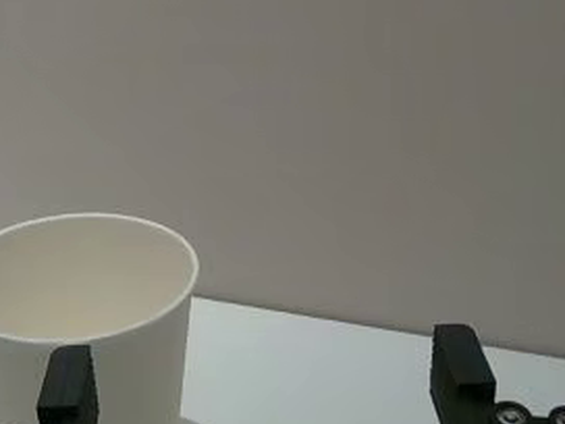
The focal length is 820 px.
What's the camera depth reading for the cup seen at column 133, row 422 in mm? Leave out the unit. -> 276
Is the spot at column 553, row 250 more than 500 millimeters from where the picture was taken? -> nope
Need to know how much deeper the spot at column 21, row 94 is than the spot at column 449, row 13. (in mm) Leave out the unit. -> 79
Need depth of the spot at column 501, row 167 from the camera. (in mm) Leave out the unit. -> 398
What's the depth to the spot at column 387, row 65 in mm? Leave out the unit. -> 389
How far is the spot at column 518, row 217 from where the picture was taken in mm? Leave out the unit. -> 407
